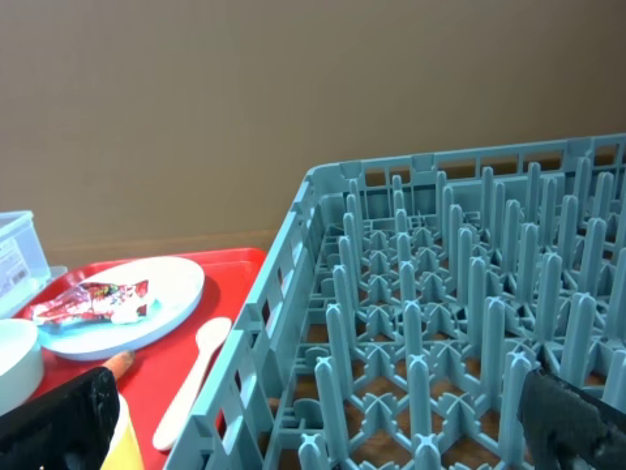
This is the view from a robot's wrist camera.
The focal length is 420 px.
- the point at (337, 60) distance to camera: 534 mm
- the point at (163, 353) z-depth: 416 mm
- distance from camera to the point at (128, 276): 524 mm
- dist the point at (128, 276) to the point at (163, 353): 149 mm
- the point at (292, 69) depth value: 546 mm
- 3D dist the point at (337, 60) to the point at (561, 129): 300 mm
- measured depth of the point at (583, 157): 489 mm
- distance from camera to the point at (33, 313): 467 mm
